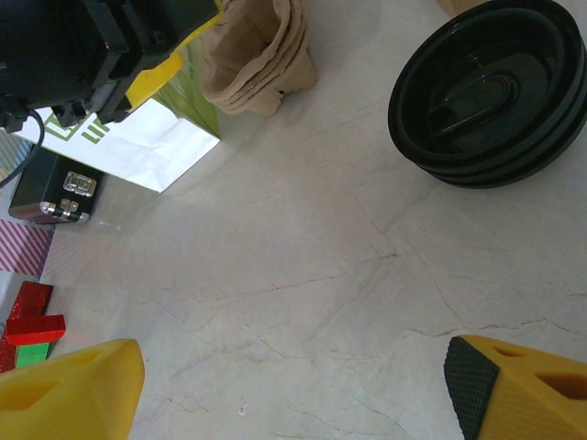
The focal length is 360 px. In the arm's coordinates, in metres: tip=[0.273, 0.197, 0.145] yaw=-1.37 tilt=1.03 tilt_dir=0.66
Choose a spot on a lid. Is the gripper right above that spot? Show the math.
Lid: pixel (488, 103)
Where the gripper would land: (447, 367)
Gap right in the picture: about 0.053 m
Gap up in the picture: about 0.125 m
Picture right, in the arm's axes = (cos(yaw), sin(yaw)) = (cos(-1.37), sin(-1.37)) = (0.199, -0.980)
Picture up, in the arm's axes = (-sin(yaw), cos(yaw)) = (0.980, 0.199)
Move = gap right * picture right + gap up * picture up = 0.053 * (0.199, -0.980) + 0.125 * (0.980, 0.199) = (0.133, -0.027) m
New position = tip + move = (0.273, 0.197) + (0.133, -0.027) = (0.406, 0.170) m
Distance to move = sqrt(0.133^2 + (-0.027)^2) = 0.136 m
Lined up (within 0.02 m)? 0.136 >= 0.02, so no
